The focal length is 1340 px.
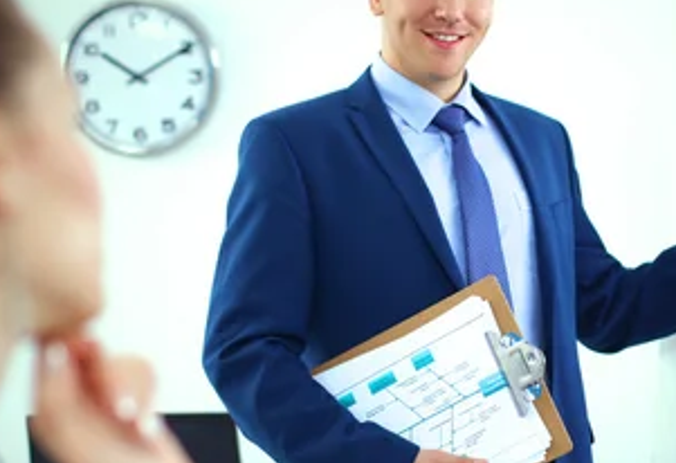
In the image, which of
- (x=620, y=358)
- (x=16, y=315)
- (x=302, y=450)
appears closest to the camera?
(x=16, y=315)

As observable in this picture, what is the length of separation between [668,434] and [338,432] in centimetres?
67

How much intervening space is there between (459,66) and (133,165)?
1950mm

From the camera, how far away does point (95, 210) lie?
731mm

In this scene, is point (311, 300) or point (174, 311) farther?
point (174, 311)

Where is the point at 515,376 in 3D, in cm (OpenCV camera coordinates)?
(20, 16, 147)

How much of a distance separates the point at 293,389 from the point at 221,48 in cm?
211

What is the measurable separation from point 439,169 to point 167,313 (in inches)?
75.3

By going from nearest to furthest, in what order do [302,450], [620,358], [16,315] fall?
[16,315] < [302,450] < [620,358]

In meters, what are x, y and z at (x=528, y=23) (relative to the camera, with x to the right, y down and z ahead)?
(0.48, -0.52, 3.36)

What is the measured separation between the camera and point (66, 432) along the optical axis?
2.30 ft

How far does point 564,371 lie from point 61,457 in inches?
38.1

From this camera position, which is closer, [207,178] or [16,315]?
[16,315]

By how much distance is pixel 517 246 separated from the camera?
5.26 ft

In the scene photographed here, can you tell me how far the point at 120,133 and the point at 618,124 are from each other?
1.25 meters

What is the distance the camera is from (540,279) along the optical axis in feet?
5.26

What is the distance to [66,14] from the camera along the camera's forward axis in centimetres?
337

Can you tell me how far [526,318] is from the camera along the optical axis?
5.21ft

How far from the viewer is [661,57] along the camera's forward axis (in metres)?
3.27

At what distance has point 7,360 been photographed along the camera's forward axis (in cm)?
72

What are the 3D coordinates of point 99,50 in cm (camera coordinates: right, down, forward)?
(-58, -44, 338)

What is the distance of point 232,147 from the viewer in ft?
11.3
